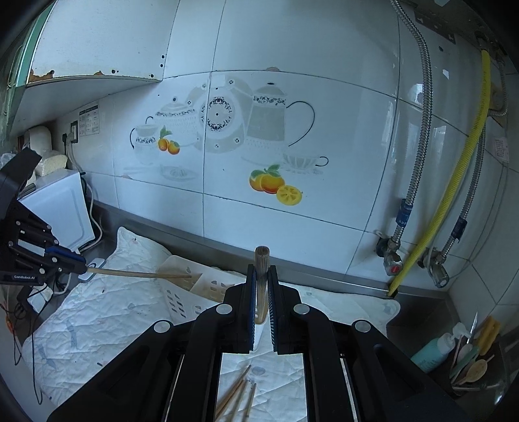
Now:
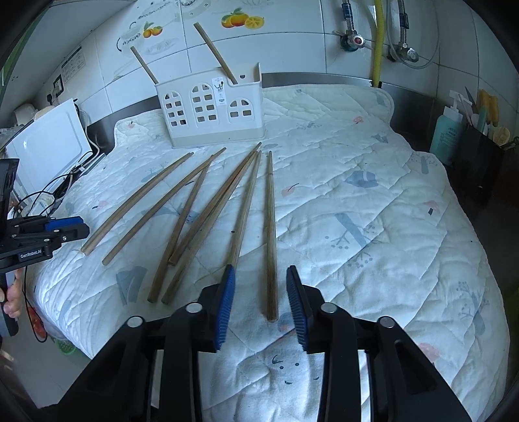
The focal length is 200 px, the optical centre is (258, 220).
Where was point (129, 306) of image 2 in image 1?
out of view
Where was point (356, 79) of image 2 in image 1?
[372, 289]
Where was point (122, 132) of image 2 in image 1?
[125, 240]
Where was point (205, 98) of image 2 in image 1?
hidden
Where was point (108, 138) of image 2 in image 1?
[112, 227]
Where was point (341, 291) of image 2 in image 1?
out of view
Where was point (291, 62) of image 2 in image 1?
[313, 256]
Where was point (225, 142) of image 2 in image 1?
hidden
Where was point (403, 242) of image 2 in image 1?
out of view
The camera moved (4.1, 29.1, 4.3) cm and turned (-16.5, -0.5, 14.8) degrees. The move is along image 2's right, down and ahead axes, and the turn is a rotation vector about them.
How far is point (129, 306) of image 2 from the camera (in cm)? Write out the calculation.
In image 1: out of view, so can't triangulate
Depth ≈ 13.3 cm
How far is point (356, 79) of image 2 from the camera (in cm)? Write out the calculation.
In image 1: (372, 289)
Lens distortion: too large to triangulate
Depth ≈ 32.8 cm
